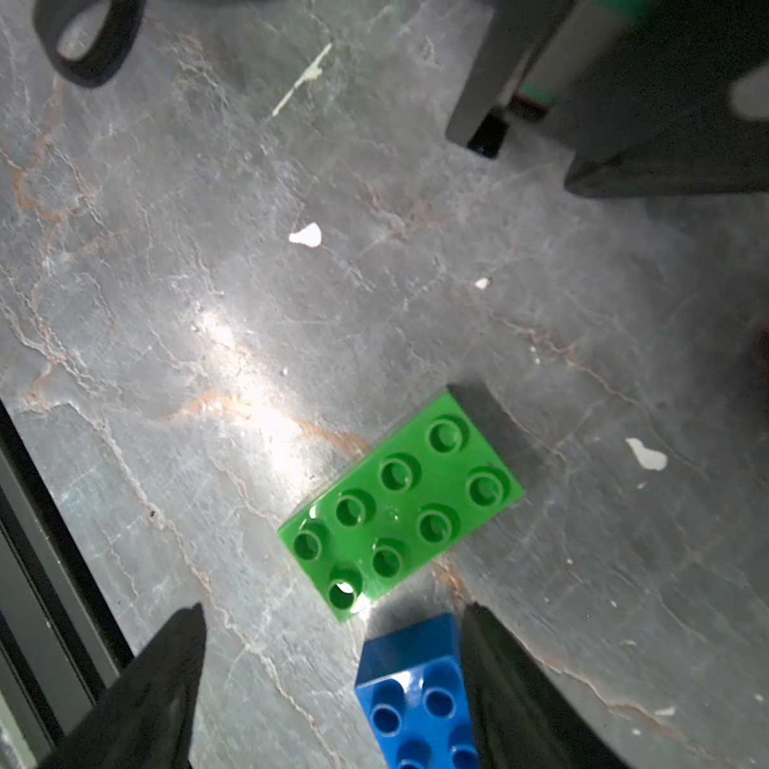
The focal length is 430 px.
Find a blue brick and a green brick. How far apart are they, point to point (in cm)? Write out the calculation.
Blue brick: at (407, 682), depth ≈ 12.4 cm
Green brick: at (433, 484), depth ≈ 11.7 cm
Difference across the image ≈ 5.5 cm
Depth difference = 12.4 - 11.7 = 0.7 cm
Total distance = sqrt(difference across the image^2 + depth difference^2) = sqrt(5.5^2 + 0.7^2) = 5.5 cm
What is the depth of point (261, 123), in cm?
13.9
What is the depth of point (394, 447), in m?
0.12
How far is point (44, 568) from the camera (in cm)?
17.0
